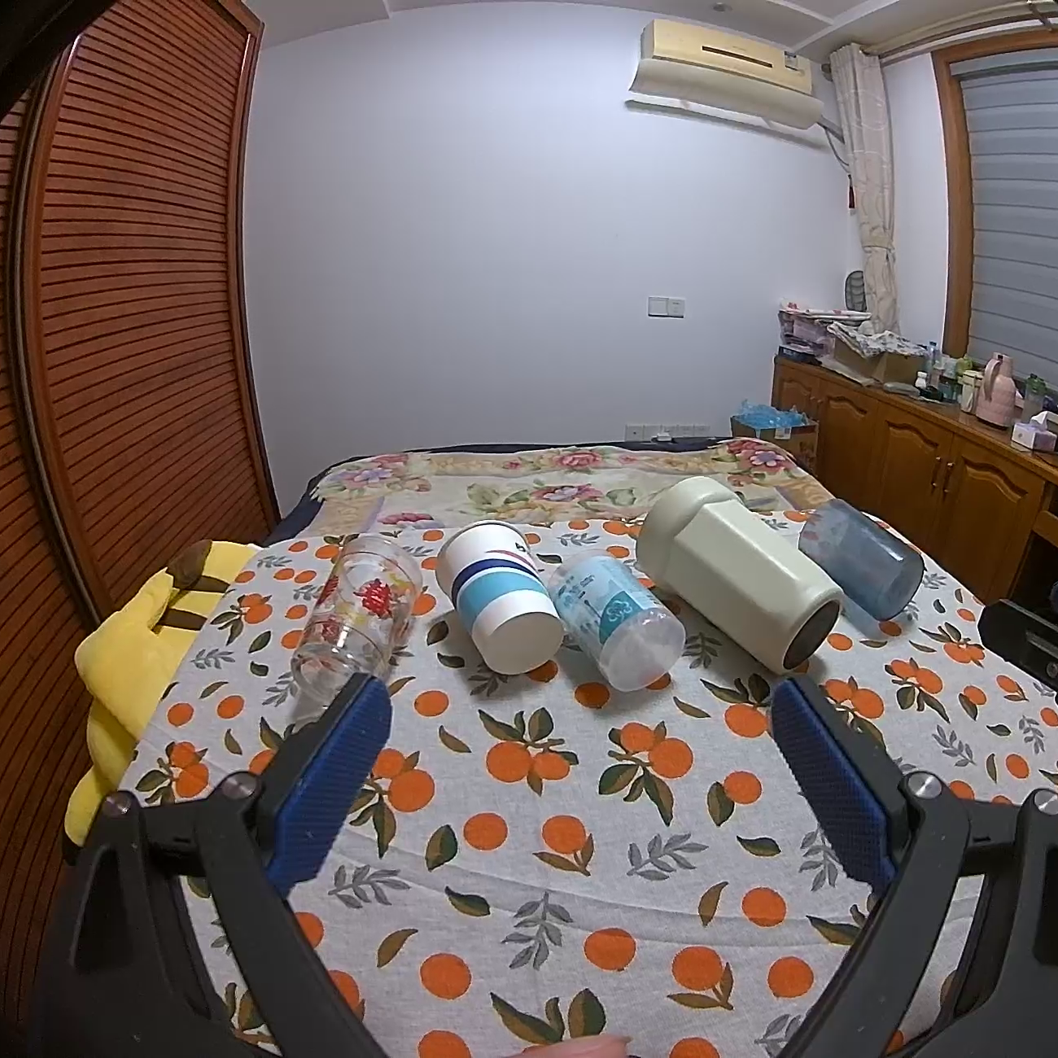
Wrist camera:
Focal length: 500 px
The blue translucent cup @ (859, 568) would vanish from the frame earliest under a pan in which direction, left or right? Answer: Left.
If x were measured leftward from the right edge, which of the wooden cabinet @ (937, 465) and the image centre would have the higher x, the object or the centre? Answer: The centre.
